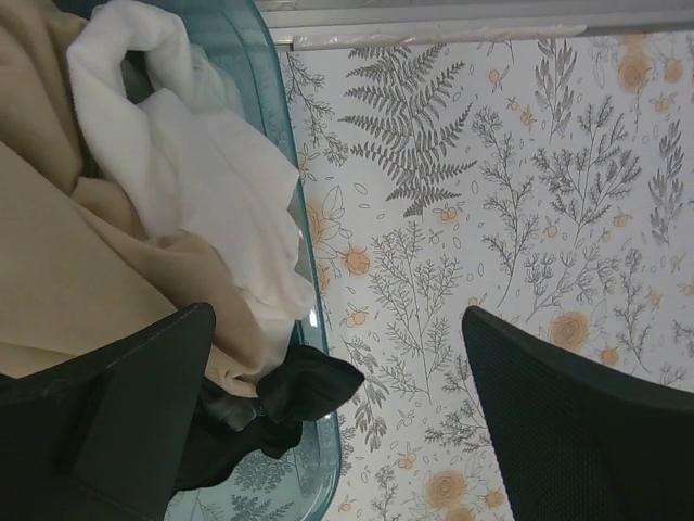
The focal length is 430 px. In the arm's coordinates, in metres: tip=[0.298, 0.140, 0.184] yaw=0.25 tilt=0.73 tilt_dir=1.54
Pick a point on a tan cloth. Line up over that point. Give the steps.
Tan cloth: pixel (82, 279)
Where the gripper would land: (307, 280)
Error right in the picture ≈ -0.084 m
Error up in the picture ≈ 0.013 m
Picture right, in the arm's axes = (cos(yaw), sin(yaw)) = (cos(0.25), sin(0.25)) = (0.969, 0.247)
Picture up, in the arm's axes = (-sin(yaw), cos(yaw)) = (-0.247, 0.969)
Move = error right × picture right + error up × picture up = -0.084 × (0.969, 0.247) + 0.013 × (-0.247, 0.969) = (-0.085, -0.008) m
New position = tip + move = (0.298, 0.140) + (-0.085, -0.008) = (0.213, 0.132) m
Distance to move = √((-0.085)² + (-0.008)²) = 0.085 m
Already lined up (within 0.02 m)? 0.085 ≥ 0.02, so no
